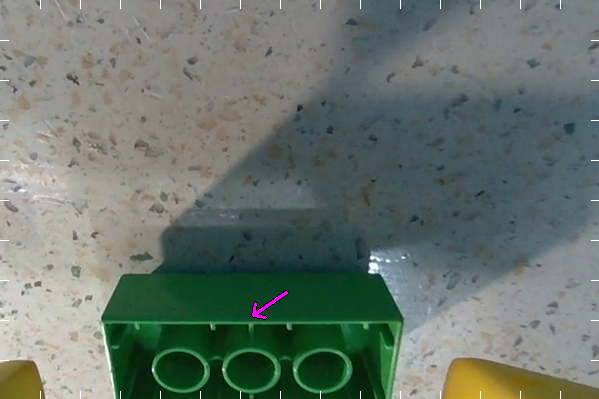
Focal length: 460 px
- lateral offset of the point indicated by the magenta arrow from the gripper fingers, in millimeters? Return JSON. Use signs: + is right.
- {"right_mm": 3}
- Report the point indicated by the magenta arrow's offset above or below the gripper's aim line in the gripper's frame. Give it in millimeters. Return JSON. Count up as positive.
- {"up_mm": 8}
